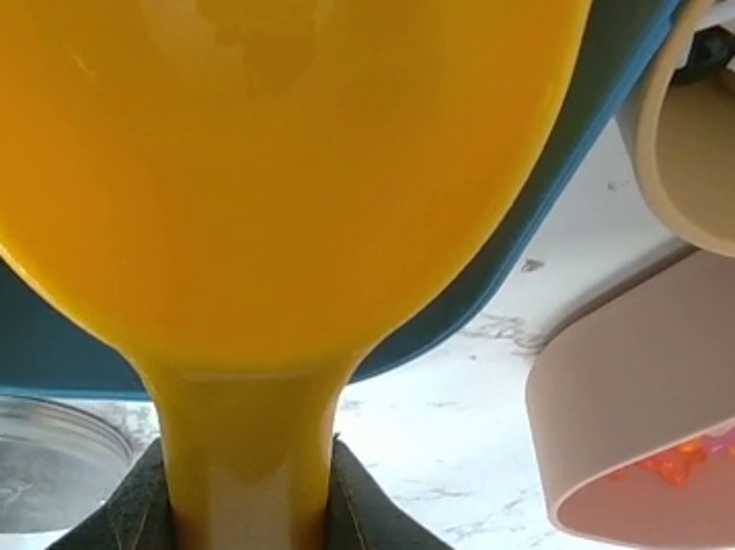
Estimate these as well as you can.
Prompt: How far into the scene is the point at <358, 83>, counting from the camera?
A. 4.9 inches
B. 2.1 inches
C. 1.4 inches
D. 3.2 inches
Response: D

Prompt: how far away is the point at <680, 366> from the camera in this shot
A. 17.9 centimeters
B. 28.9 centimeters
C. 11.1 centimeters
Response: A

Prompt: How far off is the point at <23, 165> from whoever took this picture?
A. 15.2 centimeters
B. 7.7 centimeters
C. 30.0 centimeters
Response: B

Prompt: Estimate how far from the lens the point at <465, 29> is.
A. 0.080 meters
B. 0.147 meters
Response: A

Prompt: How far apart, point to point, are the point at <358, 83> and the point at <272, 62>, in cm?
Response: 0.9 centimeters

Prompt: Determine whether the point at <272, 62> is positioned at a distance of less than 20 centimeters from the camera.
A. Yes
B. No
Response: A

